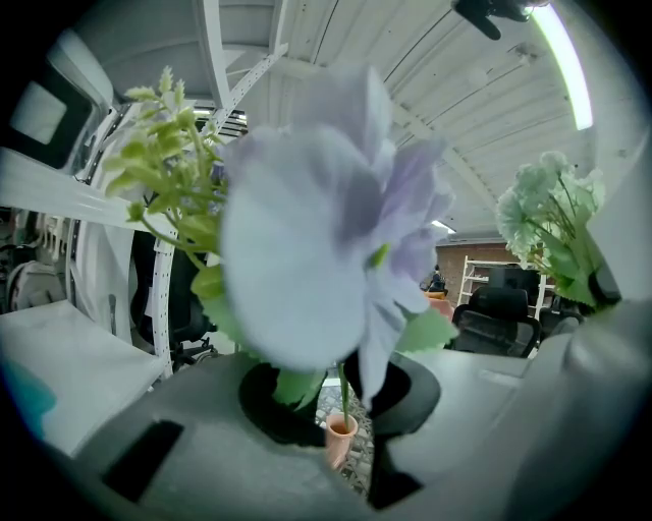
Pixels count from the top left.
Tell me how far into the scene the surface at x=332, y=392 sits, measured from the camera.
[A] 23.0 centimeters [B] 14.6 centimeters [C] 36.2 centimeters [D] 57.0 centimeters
C
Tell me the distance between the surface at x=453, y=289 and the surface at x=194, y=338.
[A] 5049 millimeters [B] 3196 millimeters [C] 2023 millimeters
A
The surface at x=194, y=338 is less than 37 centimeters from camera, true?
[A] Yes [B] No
B
